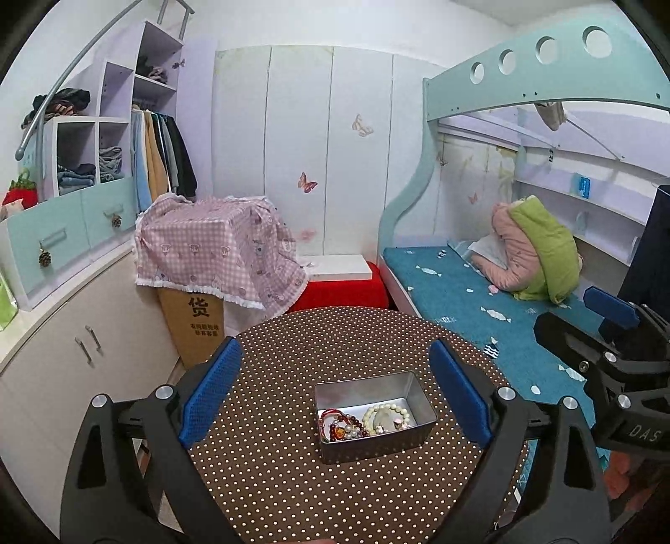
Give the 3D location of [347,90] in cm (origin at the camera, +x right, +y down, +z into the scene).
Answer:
(7.5, -112.7, 133.0)

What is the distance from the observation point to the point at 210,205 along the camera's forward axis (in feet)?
3.903

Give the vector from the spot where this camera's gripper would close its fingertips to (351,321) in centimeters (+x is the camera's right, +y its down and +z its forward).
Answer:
(3.7, 7.8, 42.9)

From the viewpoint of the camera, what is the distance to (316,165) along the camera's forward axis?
1523mm

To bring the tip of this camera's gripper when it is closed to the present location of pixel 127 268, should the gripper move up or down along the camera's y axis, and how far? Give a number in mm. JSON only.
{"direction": "up", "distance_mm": 41}

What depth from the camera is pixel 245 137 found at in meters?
1.385

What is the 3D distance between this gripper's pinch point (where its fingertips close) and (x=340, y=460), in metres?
0.239

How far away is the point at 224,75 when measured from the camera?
3.843 ft

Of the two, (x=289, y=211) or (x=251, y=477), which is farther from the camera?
(x=289, y=211)

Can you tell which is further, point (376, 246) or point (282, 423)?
point (376, 246)

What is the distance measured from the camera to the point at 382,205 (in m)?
1.672

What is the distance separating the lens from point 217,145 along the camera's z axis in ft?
4.496

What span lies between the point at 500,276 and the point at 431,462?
50.54 inches

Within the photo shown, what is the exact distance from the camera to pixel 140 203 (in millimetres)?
913

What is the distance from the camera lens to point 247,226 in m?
1.143

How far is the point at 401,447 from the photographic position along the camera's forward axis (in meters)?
0.269

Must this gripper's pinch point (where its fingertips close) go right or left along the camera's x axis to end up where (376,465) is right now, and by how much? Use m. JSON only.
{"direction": "right", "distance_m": 0.053}

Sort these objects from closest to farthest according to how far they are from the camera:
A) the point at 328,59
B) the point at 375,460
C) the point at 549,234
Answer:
the point at 375,460 < the point at 549,234 < the point at 328,59

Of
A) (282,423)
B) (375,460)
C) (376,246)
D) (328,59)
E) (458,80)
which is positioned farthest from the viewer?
(376,246)

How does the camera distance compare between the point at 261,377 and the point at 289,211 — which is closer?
the point at 261,377

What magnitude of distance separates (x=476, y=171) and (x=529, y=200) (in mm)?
567

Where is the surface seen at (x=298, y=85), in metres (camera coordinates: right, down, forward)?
(-0.230, -1.147, 1.285)

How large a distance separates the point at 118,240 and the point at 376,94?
1646 mm

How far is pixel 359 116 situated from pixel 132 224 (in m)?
1.417

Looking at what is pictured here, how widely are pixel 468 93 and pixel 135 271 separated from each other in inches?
67.85

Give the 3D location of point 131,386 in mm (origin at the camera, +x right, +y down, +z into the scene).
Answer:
(-843, 483, 727)

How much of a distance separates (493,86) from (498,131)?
94.8 centimetres
